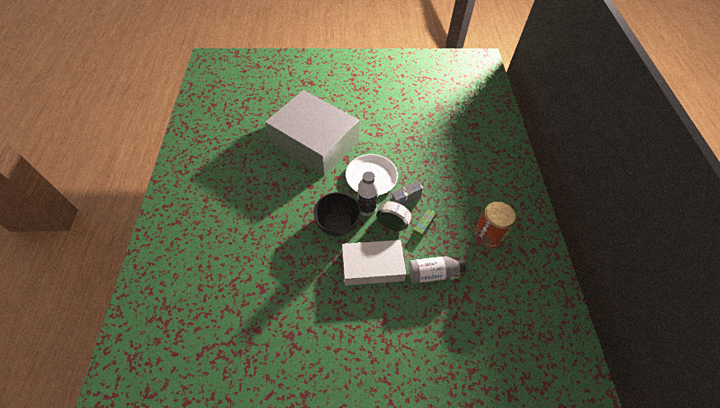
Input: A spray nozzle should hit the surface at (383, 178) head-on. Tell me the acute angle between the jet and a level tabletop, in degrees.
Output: 90 degrees
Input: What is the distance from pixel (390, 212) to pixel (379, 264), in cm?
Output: 13.0 cm
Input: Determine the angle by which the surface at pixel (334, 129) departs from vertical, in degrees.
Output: 90 degrees
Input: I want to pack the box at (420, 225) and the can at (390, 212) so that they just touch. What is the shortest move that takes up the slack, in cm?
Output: 1.7 cm
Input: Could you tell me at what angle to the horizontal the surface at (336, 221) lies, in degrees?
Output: 0 degrees
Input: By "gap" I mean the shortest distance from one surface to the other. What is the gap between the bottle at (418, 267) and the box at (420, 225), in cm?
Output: 7.2 cm
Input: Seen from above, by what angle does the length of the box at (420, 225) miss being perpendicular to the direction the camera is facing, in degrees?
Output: 56 degrees
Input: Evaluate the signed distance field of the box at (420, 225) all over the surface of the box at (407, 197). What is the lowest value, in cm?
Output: 4.6 cm
